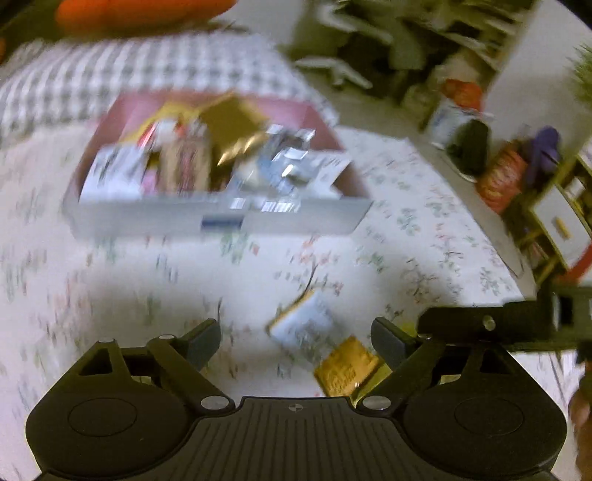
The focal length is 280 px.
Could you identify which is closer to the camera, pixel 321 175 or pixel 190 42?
pixel 321 175

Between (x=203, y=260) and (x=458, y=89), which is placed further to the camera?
(x=458, y=89)

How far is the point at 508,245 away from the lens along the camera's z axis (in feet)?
3.50

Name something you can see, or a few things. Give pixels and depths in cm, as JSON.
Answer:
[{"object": "orange packet", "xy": [346, 365], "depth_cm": 17.2}, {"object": "pink-lined box", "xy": [218, 218], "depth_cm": 19.9}, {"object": "white packet", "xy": [307, 326], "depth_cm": 19.2}]

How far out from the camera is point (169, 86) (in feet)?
0.92

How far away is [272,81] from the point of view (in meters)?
0.34

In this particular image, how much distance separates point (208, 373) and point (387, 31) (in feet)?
5.96

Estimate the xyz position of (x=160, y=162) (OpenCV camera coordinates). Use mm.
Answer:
(-99, -68, 175)

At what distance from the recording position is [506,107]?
1.12 m

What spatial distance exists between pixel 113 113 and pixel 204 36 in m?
0.27

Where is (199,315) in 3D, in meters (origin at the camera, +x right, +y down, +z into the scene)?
(-0.066, 0.041, 0.178)

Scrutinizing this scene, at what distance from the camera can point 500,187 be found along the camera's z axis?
113.0cm

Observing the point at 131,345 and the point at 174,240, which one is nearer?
the point at 131,345

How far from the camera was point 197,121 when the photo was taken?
210mm

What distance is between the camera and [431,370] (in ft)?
0.24

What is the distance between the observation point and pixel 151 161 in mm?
197

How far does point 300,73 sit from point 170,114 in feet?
5.46

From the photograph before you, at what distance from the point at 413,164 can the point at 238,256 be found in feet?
1.17
